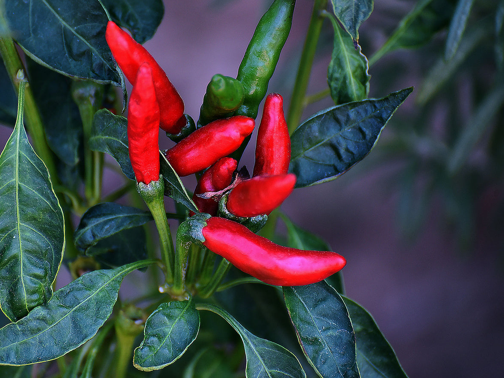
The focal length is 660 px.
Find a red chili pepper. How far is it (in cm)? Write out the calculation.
Pixel: (268, 255)
Edges: (201, 234), (332, 274)
Size in the image = sqrt((332 - 201)^2 + (274 - 234)^2) = 137 px
Real size: about 4.1 cm
Depth = focal length * real size / size in the image = 660 * 4.1 / 137 = 19.8 cm
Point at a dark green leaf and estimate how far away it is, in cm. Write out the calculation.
Pixel: (22, 226)
Edges: (22, 84), (24, 315)
Size in the image = sqrt((24 - 22)^2 + (315 - 84)^2) = 231 px
Real size: about 7.4 cm
Depth = focal length * real size / size in the image = 660 * 7.4 / 231 = 21.1 cm
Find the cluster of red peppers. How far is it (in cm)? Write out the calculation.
Pixel: (217, 167)
Edges: (108, 23), (312, 281)
Size in the image = sqrt((312 - 108)^2 + (281 - 23)^2) = 329 px
Real size: about 10.0 cm
Depth = focal length * real size / size in the image = 660 * 10.0 / 329 = 20.1 cm
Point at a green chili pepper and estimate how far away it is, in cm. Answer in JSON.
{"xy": [266, 51], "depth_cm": 21.2}
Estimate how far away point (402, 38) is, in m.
0.279
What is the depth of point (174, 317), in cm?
21.7
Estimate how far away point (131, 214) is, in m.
0.239
